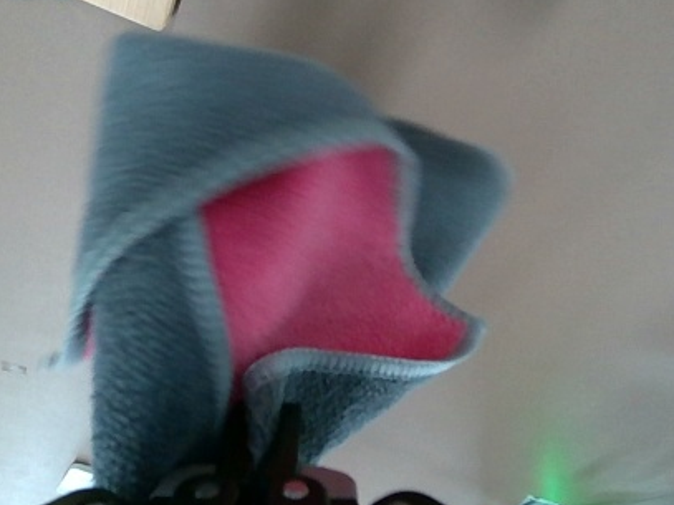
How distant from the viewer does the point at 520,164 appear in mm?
451

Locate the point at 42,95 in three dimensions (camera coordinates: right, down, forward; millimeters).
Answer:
(-210, -112, 442)

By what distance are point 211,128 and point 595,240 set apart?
38.8 cm

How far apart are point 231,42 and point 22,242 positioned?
0.294 metres

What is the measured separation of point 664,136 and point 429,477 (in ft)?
1.726

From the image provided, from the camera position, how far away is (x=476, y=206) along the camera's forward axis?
245mm

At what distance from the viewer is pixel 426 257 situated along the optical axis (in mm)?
232

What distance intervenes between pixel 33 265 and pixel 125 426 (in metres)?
0.475

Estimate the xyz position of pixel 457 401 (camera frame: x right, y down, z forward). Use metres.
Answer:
(0.123, 0.151, 0.672)

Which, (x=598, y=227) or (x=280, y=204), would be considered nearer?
(x=280, y=204)

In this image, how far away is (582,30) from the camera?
0.376 metres

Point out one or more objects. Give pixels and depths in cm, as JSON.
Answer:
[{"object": "cloth", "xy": [275, 255], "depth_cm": 18.8}]

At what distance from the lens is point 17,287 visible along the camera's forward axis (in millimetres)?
606

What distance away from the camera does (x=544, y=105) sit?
16.32 inches

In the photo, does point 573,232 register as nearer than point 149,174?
No

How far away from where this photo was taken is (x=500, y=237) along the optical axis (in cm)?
50.1

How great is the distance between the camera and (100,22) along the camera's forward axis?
0.396 m
